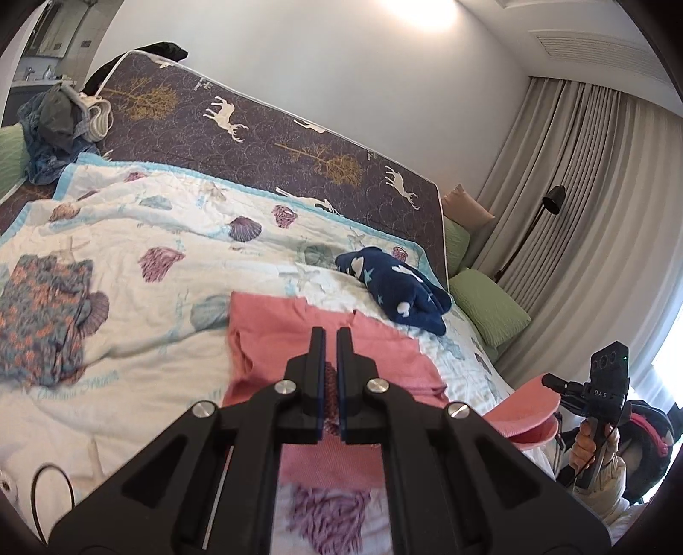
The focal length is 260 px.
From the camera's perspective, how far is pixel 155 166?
2.395 feet

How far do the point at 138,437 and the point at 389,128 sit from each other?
162.7 cm

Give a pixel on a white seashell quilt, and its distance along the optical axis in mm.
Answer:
(141,307), 358 mm

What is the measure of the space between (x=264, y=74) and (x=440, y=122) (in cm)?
109.5

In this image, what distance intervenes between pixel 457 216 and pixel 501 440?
5.550ft

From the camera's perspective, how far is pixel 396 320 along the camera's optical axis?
577 millimetres

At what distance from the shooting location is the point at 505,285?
136.8 centimetres

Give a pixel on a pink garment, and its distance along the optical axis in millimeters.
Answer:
(273, 341), 363 millimeters

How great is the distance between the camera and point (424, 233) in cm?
133.7

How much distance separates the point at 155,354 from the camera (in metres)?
0.29

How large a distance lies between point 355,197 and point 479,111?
1220 millimetres

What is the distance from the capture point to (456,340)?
27.53 inches

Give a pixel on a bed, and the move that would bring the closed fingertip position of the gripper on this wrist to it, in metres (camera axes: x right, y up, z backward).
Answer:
(179, 128), offset (-0.610, 0.610, -0.700)

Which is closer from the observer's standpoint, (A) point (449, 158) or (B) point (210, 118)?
(B) point (210, 118)

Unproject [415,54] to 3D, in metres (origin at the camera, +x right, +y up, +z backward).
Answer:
(0.511, 1.280, -1.114)

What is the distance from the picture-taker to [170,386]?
255 millimetres

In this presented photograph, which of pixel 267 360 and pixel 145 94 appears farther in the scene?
pixel 145 94

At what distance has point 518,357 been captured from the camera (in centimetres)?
118.1

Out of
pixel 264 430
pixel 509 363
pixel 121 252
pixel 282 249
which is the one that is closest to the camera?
pixel 264 430

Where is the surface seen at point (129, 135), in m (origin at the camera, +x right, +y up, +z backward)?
(-0.783, 0.524, -0.706)

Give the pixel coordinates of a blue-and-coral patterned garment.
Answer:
(42, 316)
